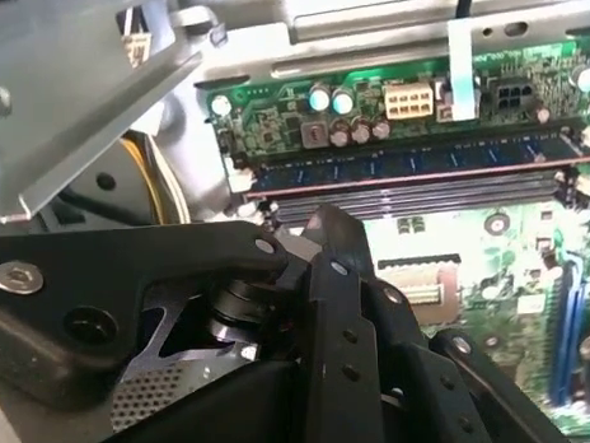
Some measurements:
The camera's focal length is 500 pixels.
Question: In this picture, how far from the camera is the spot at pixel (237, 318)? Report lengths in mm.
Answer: 108 millimetres

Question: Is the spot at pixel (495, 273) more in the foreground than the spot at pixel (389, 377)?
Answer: nope

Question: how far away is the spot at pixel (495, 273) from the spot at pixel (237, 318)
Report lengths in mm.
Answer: 182 millimetres

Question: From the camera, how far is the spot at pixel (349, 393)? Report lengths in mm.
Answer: 75 millimetres

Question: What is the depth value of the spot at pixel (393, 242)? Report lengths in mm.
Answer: 246 millimetres

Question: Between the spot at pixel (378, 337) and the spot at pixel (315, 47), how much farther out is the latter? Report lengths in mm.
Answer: 108 millimetres

